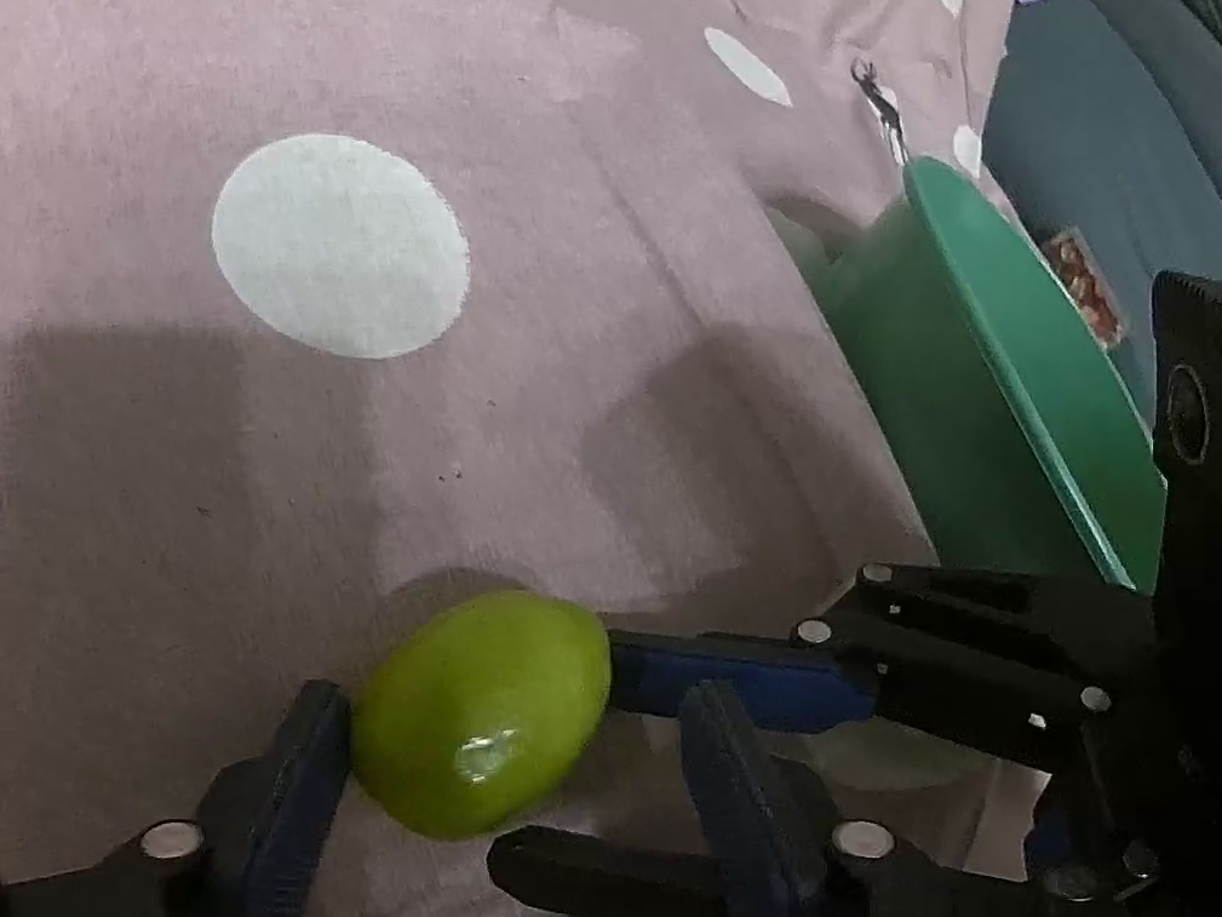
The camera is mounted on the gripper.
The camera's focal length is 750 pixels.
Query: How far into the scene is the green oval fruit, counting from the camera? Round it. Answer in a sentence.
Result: From where the picture was taken, the green oval fruit is about 11 centimetres away.
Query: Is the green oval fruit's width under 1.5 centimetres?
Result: No
